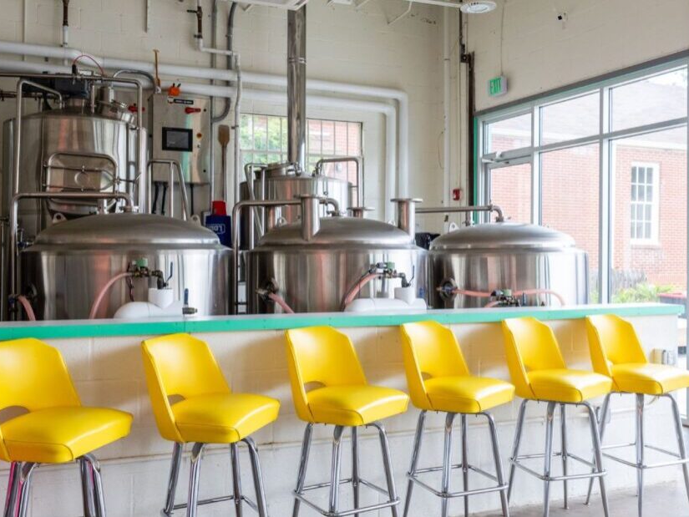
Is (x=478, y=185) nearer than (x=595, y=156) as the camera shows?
No

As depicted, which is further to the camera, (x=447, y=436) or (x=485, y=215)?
(x=485, y=215)

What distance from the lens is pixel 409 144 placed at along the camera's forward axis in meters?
7.36

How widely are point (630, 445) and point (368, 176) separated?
14.4 ft

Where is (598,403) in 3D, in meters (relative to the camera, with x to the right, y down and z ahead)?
(1.21, 0.69, 3.42)

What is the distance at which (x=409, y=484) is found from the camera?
280 centimetres

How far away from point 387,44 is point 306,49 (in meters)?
1.14

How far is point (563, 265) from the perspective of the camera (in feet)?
14.3

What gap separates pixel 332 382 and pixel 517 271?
2.06m

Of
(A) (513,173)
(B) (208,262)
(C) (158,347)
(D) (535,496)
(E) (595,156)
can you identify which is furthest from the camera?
(A) (513,173)

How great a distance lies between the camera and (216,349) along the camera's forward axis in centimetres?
264

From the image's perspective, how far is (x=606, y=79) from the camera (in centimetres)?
548

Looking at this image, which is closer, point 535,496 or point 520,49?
point 535,496

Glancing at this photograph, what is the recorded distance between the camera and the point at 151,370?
2.14 meters

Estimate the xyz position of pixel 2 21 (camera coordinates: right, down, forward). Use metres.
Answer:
(-2.75, -1.90, 5.74)

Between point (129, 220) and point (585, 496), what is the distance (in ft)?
8.62

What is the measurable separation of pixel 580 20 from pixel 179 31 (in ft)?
11.2

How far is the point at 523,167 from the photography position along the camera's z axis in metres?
6.72

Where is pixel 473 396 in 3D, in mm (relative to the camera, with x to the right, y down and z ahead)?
(443, 472, 2454)

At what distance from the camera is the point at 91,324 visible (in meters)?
2.45

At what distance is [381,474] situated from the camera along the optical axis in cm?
294

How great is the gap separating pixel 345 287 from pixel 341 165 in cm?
340

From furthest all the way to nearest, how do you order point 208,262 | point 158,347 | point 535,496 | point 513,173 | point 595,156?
point 513,173
point 595,156
point 208,262
point 535,496
point 158,347
